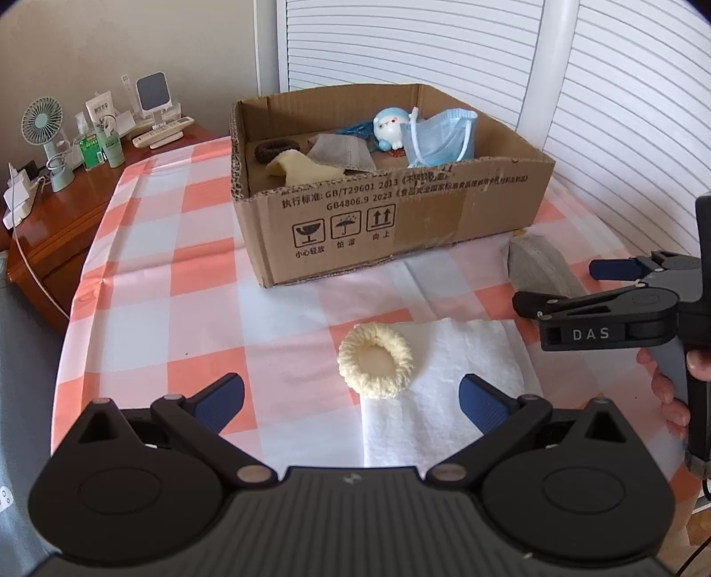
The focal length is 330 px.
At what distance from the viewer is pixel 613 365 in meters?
0.188

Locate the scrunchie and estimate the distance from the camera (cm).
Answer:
(377, 361), 18.0 cm

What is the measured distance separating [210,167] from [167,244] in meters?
0.140

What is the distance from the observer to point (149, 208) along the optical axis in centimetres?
29.6

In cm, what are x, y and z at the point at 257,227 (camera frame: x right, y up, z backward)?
(-5.3, 4.2, -18.4)

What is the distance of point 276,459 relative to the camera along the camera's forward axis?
0.158m

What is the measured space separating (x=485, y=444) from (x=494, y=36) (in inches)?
23.03

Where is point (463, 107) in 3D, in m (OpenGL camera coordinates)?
(0.129, 0.219, -0.317)

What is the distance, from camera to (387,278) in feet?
0.787

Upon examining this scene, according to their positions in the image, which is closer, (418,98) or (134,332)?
(134,332)

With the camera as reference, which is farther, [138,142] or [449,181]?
[138,142]

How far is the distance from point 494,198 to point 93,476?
0.899 feet

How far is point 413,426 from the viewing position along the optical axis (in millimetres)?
164

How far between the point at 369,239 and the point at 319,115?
0.245 meters

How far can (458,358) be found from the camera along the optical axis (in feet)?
0.622

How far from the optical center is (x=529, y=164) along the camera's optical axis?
0.702 feet

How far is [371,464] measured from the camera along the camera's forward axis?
0.498 ft

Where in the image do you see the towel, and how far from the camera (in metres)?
(467, 355), 0.191 metres

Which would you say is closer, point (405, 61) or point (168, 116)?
point (405, 61)
